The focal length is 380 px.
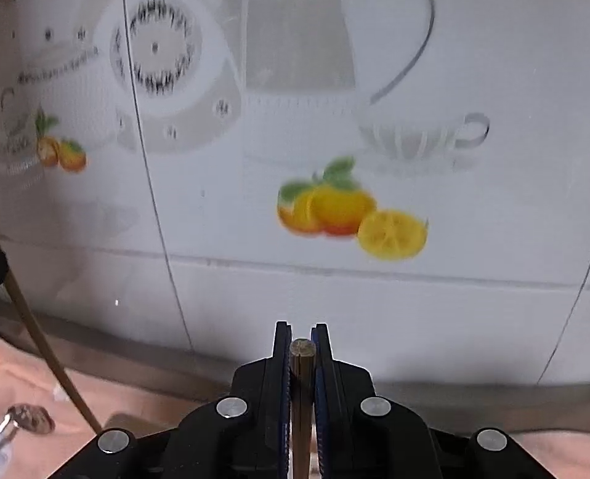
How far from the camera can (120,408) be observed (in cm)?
36.6

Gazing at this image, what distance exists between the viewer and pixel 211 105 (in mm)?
228

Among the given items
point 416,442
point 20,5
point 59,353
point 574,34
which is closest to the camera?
point 416,442

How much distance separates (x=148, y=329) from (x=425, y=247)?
0.273m

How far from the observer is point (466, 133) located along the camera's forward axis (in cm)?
20.0

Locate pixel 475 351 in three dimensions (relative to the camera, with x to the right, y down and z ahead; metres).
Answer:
(0.147, 0.092, 0.275)

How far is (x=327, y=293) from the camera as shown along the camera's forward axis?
279mm

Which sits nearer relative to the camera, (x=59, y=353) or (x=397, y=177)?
(x=397, y=177)

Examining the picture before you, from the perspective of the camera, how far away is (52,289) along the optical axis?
1.223ft

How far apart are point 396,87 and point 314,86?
4.8cm

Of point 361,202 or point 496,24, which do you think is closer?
point 496,24

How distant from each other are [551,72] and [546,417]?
0.291 m

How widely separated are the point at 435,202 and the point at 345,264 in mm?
76

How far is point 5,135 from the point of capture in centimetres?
28.0

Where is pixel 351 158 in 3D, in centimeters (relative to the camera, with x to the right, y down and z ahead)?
(3.4, -4.9, 22.5)

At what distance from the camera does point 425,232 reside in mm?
237

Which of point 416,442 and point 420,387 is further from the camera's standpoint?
point 420,387

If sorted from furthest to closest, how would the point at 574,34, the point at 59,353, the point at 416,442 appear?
the point at 59,353 → the point at 574,34 → the point at 416,442

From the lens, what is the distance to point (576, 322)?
0.239 meters

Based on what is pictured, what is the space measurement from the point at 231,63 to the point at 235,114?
3.3cm

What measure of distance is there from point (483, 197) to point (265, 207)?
0.143 meters

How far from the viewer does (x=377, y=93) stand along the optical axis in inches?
7.95

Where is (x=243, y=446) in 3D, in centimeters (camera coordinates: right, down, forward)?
(-1.1, 4.3, 7.1)
